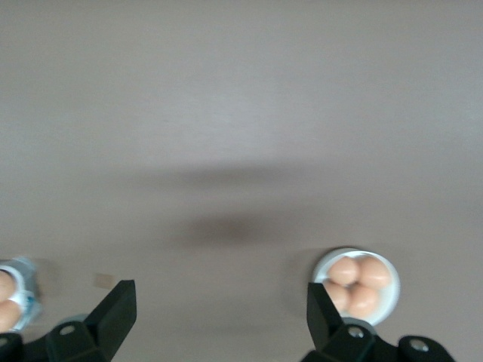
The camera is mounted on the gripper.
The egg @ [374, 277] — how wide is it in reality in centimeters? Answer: 4.1 centimeters.
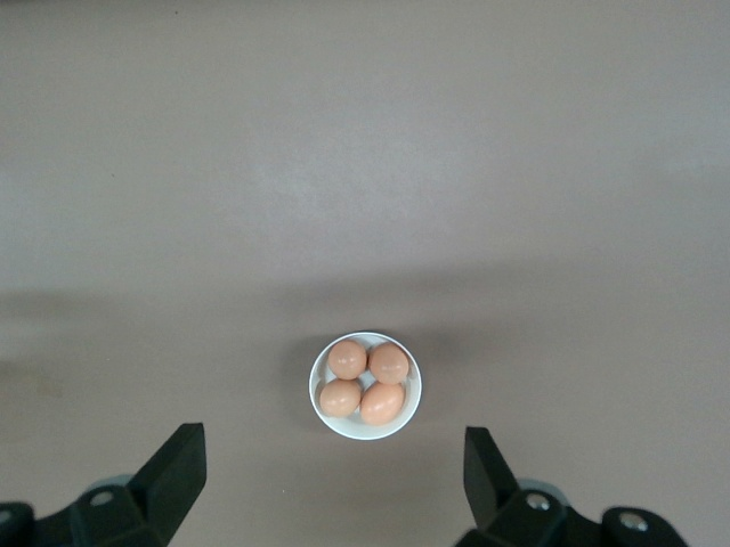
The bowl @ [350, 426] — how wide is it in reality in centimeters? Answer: 12.2 centimeters.
